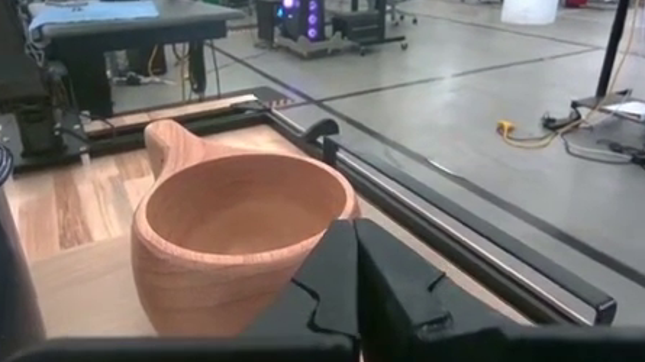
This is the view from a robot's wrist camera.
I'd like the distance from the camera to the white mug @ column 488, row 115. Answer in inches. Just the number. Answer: not in view
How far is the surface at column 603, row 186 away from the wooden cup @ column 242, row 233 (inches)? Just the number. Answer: 97.7
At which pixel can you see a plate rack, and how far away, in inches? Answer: not in view
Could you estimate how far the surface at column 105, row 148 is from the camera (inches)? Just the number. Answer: 28.1
